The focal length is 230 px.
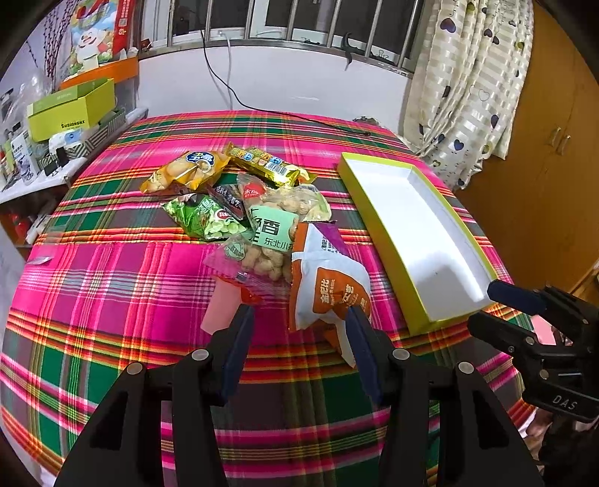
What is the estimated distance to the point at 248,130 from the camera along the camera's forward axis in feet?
1.418

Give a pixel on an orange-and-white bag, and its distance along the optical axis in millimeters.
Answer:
(330, 288), 137 millimeters

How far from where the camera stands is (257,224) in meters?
0.180

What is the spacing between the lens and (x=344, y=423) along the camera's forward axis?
0.134 m

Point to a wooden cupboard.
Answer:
(554, 150)

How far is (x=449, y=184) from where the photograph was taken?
0.877 metres

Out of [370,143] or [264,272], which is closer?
[264,272]

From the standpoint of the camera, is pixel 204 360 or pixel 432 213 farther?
pixel 432 213

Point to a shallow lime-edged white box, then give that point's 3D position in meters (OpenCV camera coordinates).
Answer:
(416,228), at (0.164, -0.032, 0.288)

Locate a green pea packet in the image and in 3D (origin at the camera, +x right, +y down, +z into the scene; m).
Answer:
(202, 221), at (-0.092, -0.029, 0.208)

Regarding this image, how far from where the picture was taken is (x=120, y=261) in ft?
0.623

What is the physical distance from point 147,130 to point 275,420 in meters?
0.607

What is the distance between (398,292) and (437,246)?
0.122 metres

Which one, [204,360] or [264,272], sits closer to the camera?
[204,360]

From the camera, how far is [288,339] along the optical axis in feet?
0.577

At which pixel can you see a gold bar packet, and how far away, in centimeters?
(270,165), 28.9 centimeters

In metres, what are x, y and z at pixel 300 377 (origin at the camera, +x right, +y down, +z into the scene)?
(0.002, 0.096, 0.156)

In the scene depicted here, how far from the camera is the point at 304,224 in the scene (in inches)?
7.20

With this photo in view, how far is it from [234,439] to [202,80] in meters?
0.912

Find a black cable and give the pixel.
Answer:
[233,92]

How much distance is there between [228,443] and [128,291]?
0.524ft

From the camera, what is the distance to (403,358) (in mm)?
73

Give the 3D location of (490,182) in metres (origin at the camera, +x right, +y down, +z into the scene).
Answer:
(0.880, -0.313, 0.743)
